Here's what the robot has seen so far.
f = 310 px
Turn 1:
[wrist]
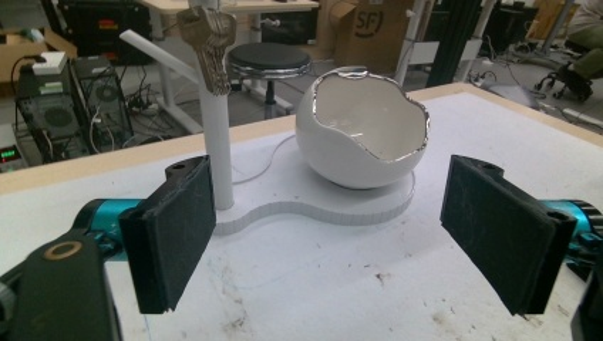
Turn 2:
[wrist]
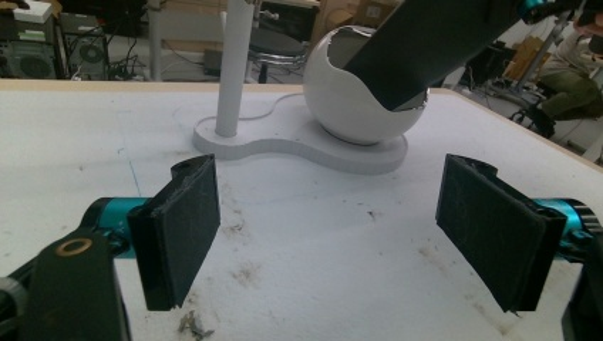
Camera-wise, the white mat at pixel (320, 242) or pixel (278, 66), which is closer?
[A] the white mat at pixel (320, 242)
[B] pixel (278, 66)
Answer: A
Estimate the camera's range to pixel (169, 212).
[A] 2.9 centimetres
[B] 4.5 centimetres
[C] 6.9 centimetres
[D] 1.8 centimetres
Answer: C
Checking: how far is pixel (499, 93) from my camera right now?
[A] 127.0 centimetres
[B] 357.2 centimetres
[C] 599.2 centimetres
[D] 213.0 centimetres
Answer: B
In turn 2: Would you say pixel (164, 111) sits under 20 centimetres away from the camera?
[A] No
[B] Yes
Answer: A
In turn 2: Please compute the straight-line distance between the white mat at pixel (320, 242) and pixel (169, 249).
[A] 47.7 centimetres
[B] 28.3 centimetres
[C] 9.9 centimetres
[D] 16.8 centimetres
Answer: D
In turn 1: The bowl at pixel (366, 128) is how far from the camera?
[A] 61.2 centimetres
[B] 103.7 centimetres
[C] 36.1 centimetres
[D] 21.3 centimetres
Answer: C
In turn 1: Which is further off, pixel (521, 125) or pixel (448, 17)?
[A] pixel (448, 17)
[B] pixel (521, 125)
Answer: A
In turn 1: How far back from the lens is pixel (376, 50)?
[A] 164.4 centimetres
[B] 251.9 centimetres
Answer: B
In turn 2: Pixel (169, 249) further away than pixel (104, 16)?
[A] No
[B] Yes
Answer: A
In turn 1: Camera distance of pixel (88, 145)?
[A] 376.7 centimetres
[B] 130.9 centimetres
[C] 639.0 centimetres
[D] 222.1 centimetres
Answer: B
